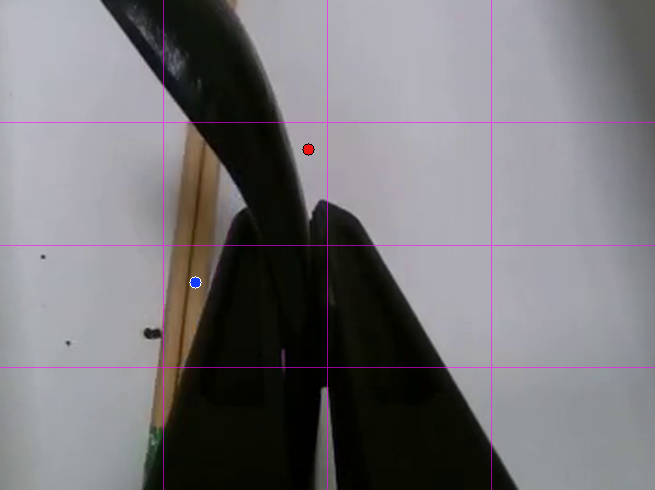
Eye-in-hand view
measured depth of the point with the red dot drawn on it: 22 centimetres
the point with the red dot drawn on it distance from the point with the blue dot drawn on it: 6 centimetres
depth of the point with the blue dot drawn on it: 20 centimetres
